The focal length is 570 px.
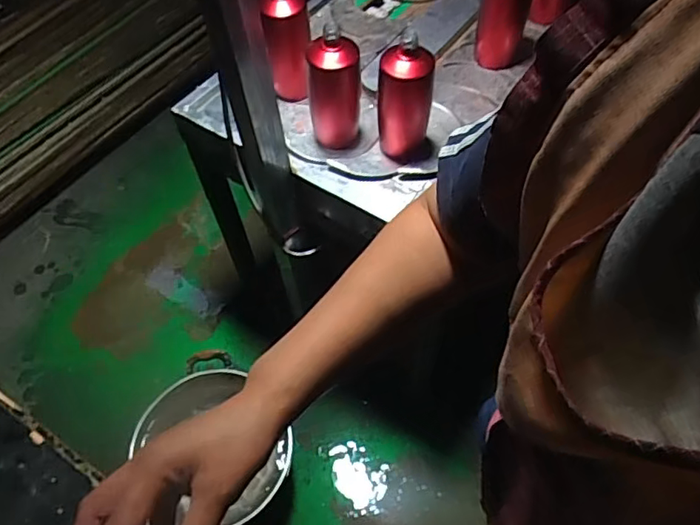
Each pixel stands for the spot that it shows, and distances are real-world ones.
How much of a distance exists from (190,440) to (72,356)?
130.2 cm

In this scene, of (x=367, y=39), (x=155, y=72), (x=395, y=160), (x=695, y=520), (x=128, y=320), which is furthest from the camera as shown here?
(x=155, y=72)

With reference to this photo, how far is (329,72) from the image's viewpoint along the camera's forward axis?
823mm

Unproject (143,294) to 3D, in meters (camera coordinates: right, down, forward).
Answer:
(-0.577, 0.090, 1.596)

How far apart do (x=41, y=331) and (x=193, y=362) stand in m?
0.589

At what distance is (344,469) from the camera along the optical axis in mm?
1808

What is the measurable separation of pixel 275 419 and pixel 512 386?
0.532ft

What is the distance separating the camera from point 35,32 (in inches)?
60.57

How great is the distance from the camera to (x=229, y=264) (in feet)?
5.327

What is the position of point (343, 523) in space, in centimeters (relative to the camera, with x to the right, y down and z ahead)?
(-1.4, 57.1, 124.8)

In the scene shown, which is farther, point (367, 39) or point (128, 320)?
point (128, 320)

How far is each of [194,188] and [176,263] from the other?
1.311ft

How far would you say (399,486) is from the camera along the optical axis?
1277 mm

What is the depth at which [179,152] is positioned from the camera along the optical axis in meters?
2.003

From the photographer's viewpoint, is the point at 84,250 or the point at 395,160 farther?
the point at 84,250

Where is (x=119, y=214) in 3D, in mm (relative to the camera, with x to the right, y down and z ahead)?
(-744, -157, 1840)

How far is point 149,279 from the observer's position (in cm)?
162.3

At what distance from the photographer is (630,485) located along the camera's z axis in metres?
0.242

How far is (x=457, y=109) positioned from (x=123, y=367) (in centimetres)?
106.4

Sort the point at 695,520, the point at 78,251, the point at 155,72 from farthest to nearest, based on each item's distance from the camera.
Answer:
1. the point at 155,72
2. the point at 78,251
3. the point at 695,520

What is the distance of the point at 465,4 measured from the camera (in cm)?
112.2

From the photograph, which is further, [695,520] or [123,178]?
[123,178]

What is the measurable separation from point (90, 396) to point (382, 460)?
77.0cm
